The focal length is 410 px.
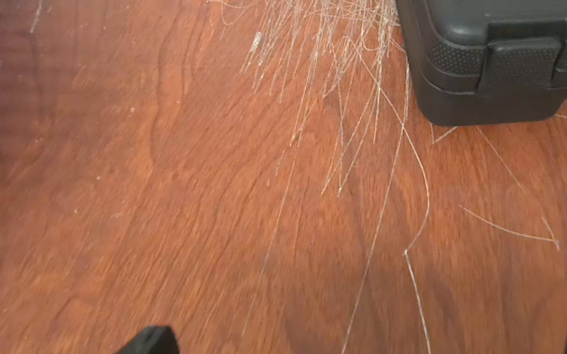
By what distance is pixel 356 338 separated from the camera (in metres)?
0.158

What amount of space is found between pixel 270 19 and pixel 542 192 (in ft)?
0.589

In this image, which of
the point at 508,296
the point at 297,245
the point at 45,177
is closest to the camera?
the point at 508,296

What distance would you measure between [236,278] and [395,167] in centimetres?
8.0

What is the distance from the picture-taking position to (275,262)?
17.8 cm

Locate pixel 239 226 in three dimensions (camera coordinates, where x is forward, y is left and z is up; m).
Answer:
(0.189, 0.017, -0.018)

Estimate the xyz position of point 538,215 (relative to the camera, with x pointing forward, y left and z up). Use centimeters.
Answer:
(16.4, -11.1, -1.6)

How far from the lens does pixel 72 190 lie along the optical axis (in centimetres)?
21.3

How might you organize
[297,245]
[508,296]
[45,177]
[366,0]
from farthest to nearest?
1. [366,0]
2. [45,177]
3. [297,245]
4. [508,296]

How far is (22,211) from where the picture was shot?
21.2 centimetres

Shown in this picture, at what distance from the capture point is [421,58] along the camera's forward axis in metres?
0.180

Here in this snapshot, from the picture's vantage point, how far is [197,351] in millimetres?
168

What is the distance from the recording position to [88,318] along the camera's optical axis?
183 mm

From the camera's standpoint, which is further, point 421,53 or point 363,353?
point 421,53

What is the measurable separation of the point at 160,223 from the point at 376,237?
3.64 inches

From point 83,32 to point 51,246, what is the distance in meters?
0.128

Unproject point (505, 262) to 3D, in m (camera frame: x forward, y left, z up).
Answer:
(0.159, -0.090, -0.033)

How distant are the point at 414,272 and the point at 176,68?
16.4cm

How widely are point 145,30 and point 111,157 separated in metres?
0.085

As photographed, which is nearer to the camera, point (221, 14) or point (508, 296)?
point (508, 296)

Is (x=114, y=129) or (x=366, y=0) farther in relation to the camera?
(x=366, y=0)

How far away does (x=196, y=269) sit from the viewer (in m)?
0.184

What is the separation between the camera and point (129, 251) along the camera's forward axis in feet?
0.634
